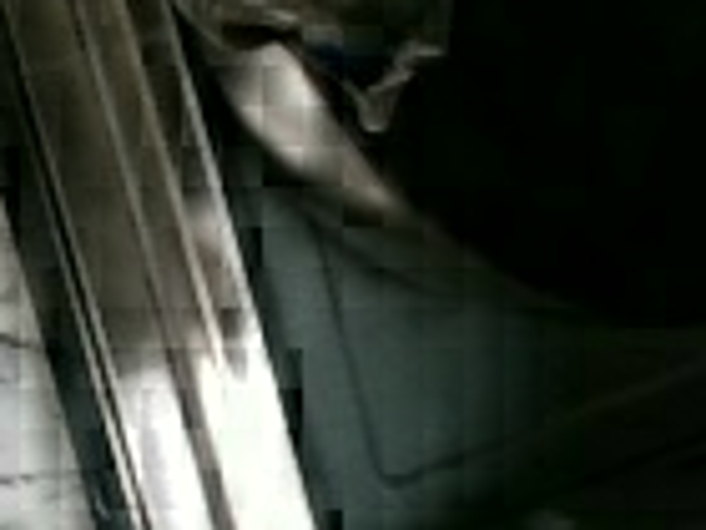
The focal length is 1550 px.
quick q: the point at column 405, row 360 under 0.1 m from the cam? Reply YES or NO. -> NO
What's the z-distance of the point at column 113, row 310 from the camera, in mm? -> 293 mm
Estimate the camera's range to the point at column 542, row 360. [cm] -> 35.4 cm
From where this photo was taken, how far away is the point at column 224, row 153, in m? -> 0.293 m
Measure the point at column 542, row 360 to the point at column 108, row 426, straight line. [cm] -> 10.8 cm
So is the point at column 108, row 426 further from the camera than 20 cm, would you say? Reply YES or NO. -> YES
